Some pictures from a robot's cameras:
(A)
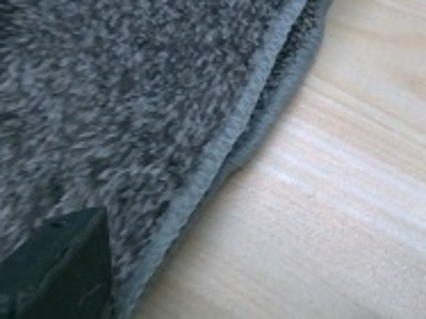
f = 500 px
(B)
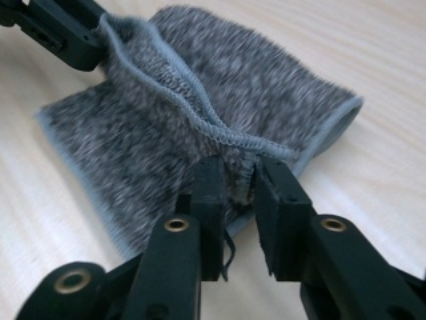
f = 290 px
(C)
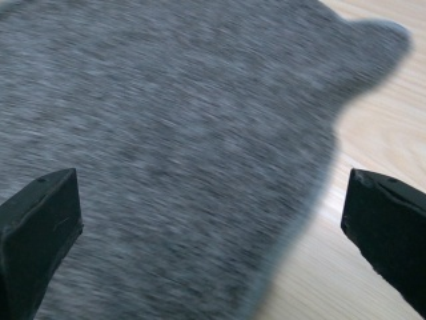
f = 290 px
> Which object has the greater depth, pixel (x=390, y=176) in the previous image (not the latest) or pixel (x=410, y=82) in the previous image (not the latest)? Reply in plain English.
Pixel (x=410, y=82) in the previous image (not the latest), it's more distant.
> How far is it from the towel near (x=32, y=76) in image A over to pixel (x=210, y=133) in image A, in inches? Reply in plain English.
About 2.0 in, straight-line.
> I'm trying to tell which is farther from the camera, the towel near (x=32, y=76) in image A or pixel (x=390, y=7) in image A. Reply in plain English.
Pixel (x=390, y=7) in image A is more distant.
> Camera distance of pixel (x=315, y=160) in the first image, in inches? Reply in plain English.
I'd say 5.5 in.
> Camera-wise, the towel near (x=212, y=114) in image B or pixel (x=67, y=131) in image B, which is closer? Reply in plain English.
The towel near (x=212, y=114) in image B, by the look of it.
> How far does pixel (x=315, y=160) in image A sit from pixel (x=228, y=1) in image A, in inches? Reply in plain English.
approx 2.5 in
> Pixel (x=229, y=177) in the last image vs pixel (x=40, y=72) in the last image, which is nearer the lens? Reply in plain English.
Pixel (x=229, y=177) in the last image is nearer.
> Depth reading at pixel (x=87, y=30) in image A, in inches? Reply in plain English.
6.0 in.
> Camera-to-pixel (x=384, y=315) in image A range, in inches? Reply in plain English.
Depth: 4.5 in.
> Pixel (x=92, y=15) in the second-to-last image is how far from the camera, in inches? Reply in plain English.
6.5 in, roughly.
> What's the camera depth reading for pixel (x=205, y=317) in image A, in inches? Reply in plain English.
About 4.6 in.
